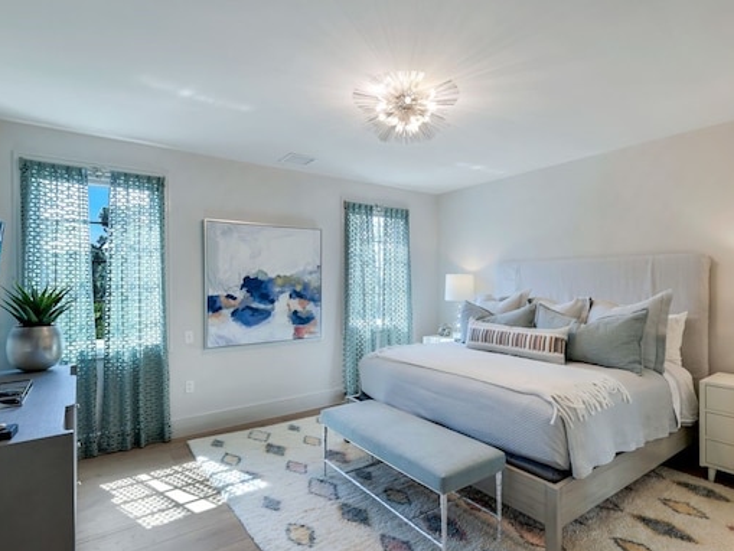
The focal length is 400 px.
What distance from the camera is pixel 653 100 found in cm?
255

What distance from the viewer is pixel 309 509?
2417mm

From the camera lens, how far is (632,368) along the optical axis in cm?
253

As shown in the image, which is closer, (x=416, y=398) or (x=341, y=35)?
(x=341, y=35)

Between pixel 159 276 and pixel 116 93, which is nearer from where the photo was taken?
pixel 116 93

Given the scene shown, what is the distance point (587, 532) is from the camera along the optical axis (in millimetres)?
2103

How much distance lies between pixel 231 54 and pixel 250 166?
201cm

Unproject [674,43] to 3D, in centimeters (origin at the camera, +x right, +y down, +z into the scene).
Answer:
(153, -115, 193)

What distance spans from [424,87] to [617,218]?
235 centimetres

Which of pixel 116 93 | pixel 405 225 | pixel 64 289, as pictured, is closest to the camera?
pixel 116 93

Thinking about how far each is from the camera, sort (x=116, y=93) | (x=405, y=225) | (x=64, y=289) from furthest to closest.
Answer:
1. (x=405, y=225)
2. (x=64, y=289)
3. (x=116, y=93)

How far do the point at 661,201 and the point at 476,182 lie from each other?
1962 millimetres

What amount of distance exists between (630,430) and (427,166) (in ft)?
9.60

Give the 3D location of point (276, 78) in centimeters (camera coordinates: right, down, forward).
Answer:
(-52, -114, 238)

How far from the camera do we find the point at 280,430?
372 cm

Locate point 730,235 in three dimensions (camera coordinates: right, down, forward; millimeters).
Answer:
(2752, -299, 2881)

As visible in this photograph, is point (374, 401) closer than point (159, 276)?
Yes

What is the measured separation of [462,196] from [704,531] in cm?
391

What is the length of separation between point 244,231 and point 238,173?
57 centimetres

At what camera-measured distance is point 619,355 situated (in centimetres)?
258

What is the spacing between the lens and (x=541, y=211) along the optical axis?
416 cm

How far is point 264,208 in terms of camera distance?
417 cm

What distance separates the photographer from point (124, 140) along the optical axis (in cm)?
348
